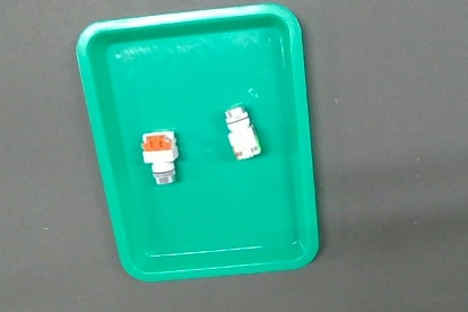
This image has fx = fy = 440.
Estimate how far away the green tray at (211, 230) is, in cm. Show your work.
Real size: about 33.1 cm
Edges: (186, 13), (213, 276)
Size in the image = sqrt((213 - 186)^2 + (276 - 13)^2) = 264 px
Distance = focal length * real size / size in the image = 440 * 33.1 / 264 = 55.2 cm
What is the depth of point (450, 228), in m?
0.597
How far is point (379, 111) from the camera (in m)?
0.555
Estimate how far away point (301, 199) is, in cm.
56.1
